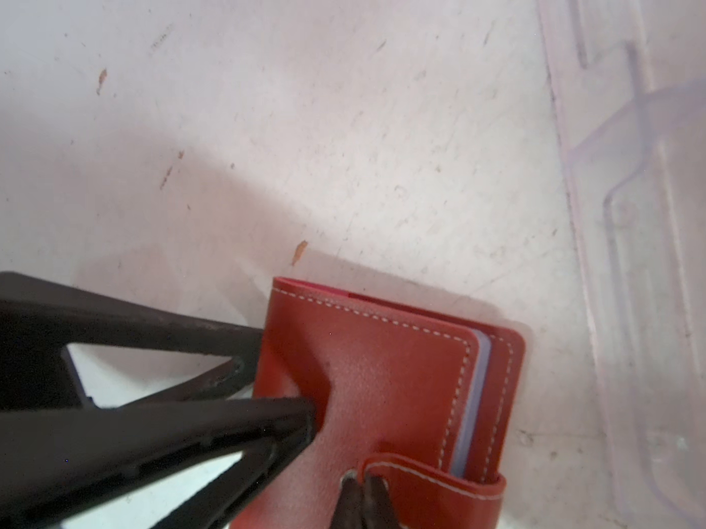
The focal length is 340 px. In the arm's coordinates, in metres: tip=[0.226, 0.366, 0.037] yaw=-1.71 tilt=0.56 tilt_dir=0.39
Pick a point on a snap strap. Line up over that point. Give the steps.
Snap strap: at (439, 504)
Spot straight below the gripper: (376, 457)
Offset right in the image ≈ 0.022 m
Offset up in the image ≈ -0.002 m
Image right, in the arm's axes = (cos(yaw), sin(yaw)) = (cos(-1.71), sin(-1.71)) = (-0.139, -0.990)
Image up, in the arm's axes = (-sin(yaw), cos(yaw)) = (0.990, -0.139)
Move = offset right × image right + offset up × image up = 0.022 × (-0.139, -0.990) + (-0.002) × (0.990, -0.139) = (-0.005, -0.022) m
Target = tip + move = (0.226, 0.366) + (-0.005, -0.022) = (0.221, 0.344) m
Length of the move = √((-0.005)² + (-0.022)²) = 0.023 m
Lined up before moving (within 0.02 m)? 0.023 ≥ 0.02, so no
